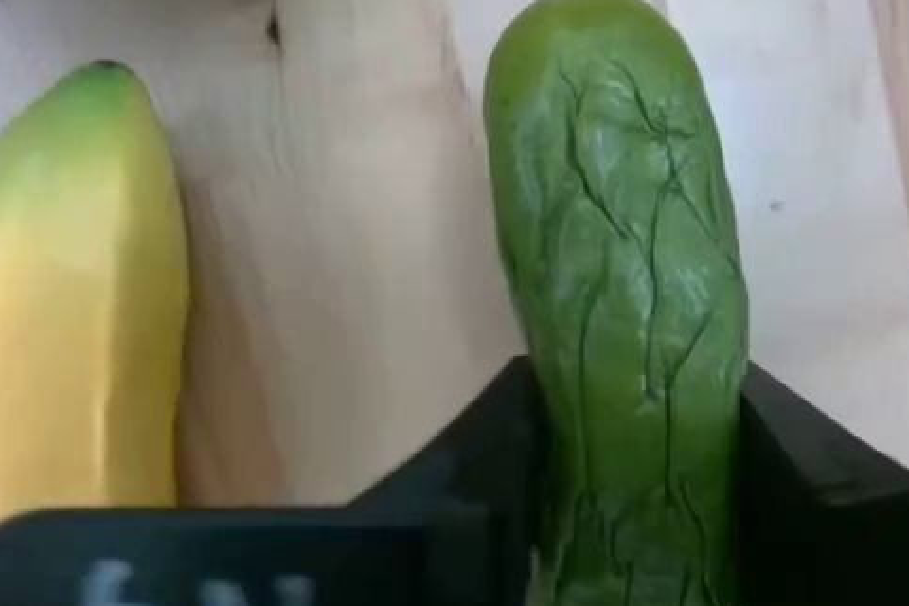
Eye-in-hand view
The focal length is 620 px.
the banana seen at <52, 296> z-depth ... 9.4 cm
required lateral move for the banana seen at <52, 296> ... left
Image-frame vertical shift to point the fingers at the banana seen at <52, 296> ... up
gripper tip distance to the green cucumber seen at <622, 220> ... 3.8 cm
